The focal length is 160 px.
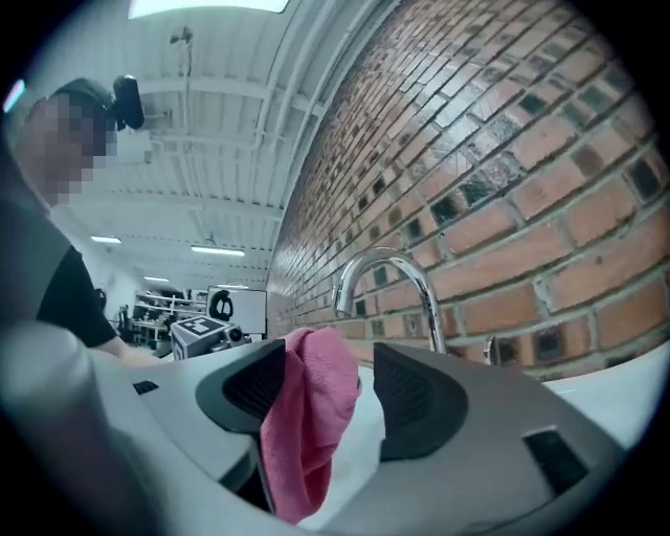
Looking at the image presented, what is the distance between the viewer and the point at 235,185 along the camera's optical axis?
1977mm

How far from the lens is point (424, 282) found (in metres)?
0.190

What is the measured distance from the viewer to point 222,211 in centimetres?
218.7

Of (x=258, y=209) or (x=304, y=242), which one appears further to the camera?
(x=258, y=209)

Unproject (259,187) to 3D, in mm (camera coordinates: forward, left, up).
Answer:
(2100, 1064, 1173)

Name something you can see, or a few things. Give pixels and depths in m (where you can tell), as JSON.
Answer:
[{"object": "faucet", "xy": [427, 296], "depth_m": 0.188}, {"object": "cloth", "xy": [309, 420]}]

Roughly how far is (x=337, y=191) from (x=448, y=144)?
47.5cm

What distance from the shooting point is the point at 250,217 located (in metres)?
2.619

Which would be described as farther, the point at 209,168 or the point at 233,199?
the point at 233,199

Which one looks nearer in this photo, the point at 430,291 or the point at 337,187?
the point at 430,291

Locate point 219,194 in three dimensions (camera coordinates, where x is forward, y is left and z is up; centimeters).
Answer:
(204.4, 173.5, 113.1)

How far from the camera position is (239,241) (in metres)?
3.248

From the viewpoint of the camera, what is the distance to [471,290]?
193 mm

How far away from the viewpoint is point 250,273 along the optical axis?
4353 mm

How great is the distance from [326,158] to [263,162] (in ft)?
4.686

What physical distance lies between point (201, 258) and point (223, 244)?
0.961 m

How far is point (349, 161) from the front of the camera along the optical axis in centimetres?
56.8

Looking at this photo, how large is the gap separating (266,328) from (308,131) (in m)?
3.140
